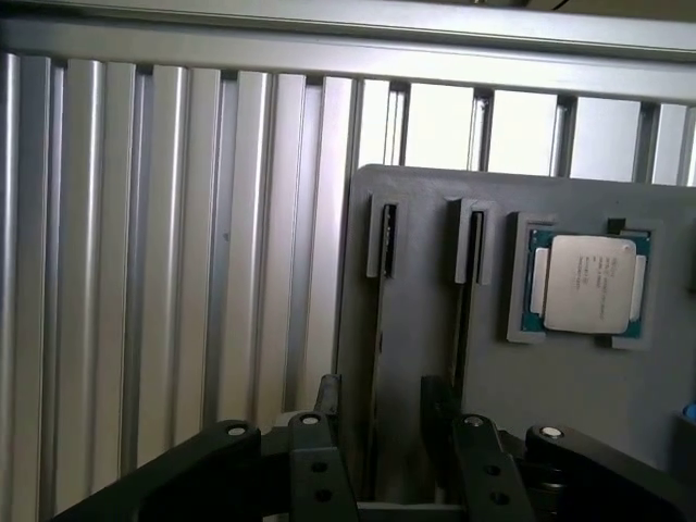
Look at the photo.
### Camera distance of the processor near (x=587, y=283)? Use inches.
7.3 in

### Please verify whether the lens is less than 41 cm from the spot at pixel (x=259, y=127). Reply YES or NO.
YES

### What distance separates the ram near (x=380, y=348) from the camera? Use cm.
20.1 cm

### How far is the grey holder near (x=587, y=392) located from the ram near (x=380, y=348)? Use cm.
10.1 cm

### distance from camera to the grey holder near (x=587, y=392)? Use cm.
20.2 cm

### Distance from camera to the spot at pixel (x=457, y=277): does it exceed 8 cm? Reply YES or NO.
YES

